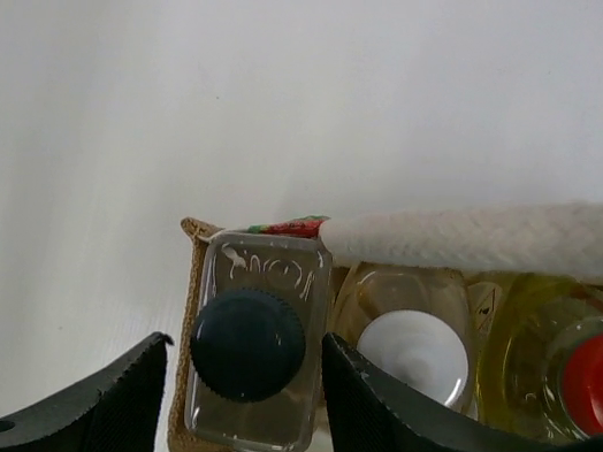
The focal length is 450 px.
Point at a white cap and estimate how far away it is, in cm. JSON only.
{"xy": [412, 345], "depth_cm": 11.8}
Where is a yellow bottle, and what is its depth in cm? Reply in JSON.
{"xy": [550, 357], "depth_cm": 12.2}
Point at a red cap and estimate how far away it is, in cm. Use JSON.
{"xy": [592, 374], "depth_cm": 10.5}
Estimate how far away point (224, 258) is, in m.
0.161
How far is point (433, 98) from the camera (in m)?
0.306
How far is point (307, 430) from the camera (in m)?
0.152
